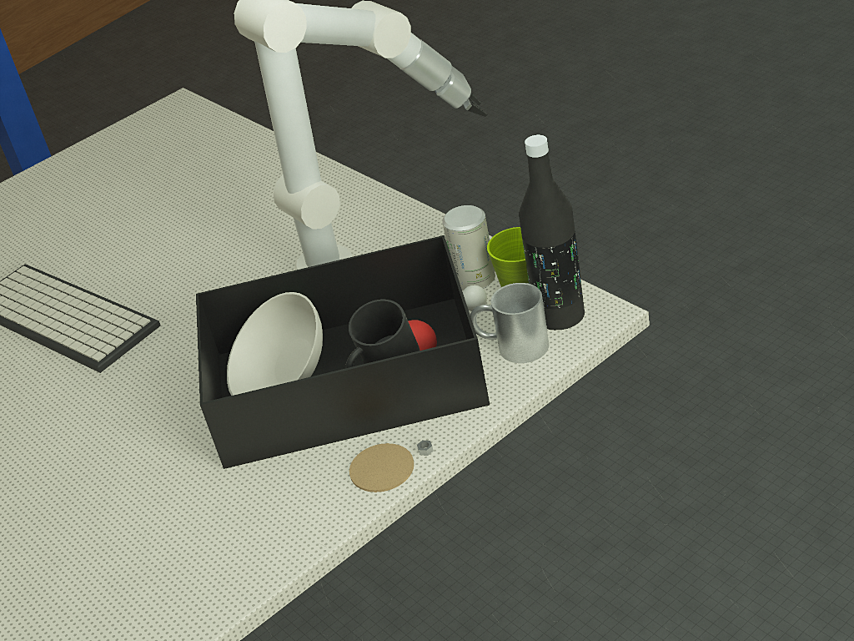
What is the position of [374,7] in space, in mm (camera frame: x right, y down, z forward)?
(-81, -489, 2034)

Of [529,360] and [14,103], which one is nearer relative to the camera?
[529,360]

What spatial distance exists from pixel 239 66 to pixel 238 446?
10.118 feet

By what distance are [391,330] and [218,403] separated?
0.28 m

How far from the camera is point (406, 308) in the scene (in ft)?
6.60

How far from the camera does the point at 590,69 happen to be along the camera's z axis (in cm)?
418.7

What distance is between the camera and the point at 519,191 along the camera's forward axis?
3.70 metres

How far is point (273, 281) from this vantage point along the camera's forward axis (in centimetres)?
194.1

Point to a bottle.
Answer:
(550,241)

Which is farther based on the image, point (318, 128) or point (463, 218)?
point (318, 128)

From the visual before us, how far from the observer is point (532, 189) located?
1.80 meters

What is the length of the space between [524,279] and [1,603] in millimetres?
858

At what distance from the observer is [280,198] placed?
2.02 meters

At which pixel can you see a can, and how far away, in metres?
[469,245], 1.969 metres

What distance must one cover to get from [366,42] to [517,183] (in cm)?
175.9

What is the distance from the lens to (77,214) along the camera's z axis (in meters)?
2.42

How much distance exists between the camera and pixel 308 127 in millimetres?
1949

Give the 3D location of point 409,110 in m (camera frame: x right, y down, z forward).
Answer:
(-0.058, -0.673, 4.178)

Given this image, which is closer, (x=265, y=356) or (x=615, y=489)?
(x=265, y=356)
